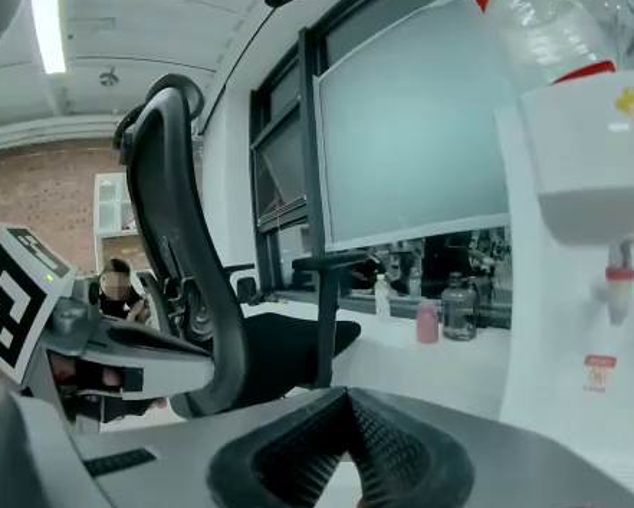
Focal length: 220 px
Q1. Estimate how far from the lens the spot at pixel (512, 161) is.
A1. It's roughly 14.6cm from the lens.

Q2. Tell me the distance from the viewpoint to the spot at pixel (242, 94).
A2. It's 208.3cm away.

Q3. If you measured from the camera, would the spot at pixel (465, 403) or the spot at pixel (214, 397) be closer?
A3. The spot at pixel (214, 397) is in front.

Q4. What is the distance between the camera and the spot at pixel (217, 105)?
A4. It's 226.4cm away.

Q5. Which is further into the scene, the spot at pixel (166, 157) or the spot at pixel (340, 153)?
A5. The spot at pixel (340, 153), by depth.

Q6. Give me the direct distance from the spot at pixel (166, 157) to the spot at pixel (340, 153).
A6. Roughly 112.0cm in a straight line.

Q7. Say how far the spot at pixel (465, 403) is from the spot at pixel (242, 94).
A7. Roughly 295.5cm in a straight line.

